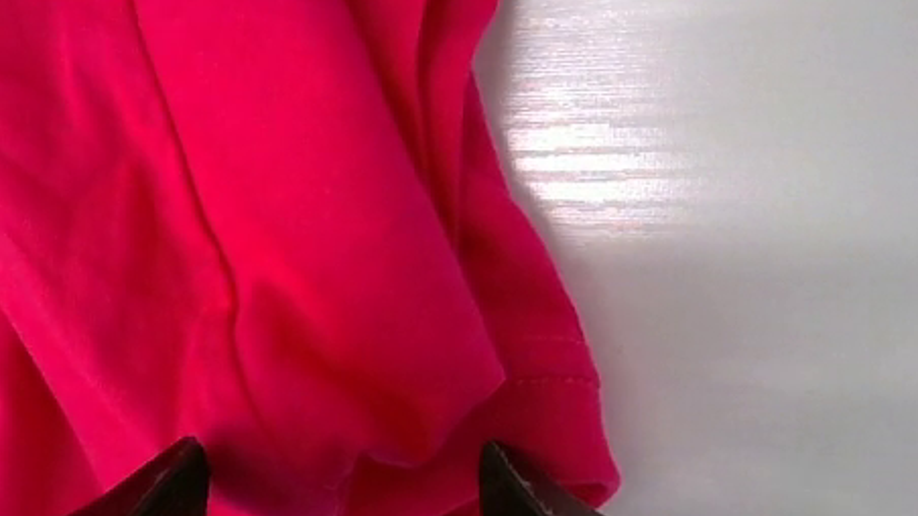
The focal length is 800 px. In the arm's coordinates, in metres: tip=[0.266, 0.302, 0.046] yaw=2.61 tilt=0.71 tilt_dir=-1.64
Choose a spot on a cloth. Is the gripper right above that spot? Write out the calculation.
Cloth: pixel (94, 169)
Where the gripper would land: (338, 458)
Gap right in the picture ≈ -0.062 m
Gap up in the picture ≈ 0.052 m
Picture right, in the arm's axes = (cos(yaw), sin(yaw)) = (cos(2.61), sin(2.61)) = (-0.862, 0.507)
Picture up, in the arm's axes = (-sin(yaw), cos(yaw)) = (-0.507, -0.862)
Move = gap right * picture right + gap up * picture up = -0.062 * (-0.862, 0.507) + 0.052 * (-0.507, -0.862) = (0.027, -0.076) m
Target = tip + move = (0.266, 0.302) + (0.027, -0.076) = (0.293, 0.226) m
Length of the move = sqrt(0.027^2 + (-0.076)^2) = 0.081 m
Lined up (within 0.02 m)? 0.081 >= 0.02, so no
